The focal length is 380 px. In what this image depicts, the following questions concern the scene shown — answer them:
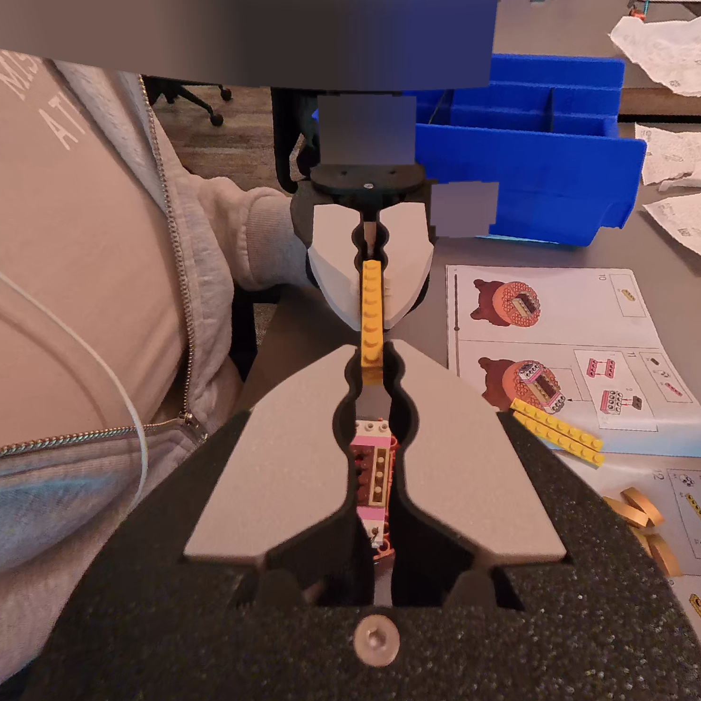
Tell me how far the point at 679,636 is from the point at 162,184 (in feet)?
1.01

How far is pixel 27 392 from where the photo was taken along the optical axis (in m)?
0.17

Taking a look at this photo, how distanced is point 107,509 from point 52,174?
0.17 metres

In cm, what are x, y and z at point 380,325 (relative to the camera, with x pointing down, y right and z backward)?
(-0.9, 1.3, -15.4)

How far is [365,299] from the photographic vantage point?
0.545 ft

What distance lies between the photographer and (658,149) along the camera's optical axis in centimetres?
46.6

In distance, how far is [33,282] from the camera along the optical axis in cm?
18.5

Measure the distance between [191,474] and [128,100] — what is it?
0.850ft

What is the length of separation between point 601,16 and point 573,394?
862 millimetres

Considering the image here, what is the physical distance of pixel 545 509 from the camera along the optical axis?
6.6cm

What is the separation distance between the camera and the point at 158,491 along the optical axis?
0.245 ft

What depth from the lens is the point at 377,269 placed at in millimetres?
176

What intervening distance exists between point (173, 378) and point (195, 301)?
0.06m

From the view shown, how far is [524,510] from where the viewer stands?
2.60 inches

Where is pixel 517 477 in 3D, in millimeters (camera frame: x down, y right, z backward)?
(26, 34, -73)

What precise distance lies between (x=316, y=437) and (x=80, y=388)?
0.16 m

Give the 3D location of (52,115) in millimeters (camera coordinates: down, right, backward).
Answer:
(-119, -152, -219)

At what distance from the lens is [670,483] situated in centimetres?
22.7
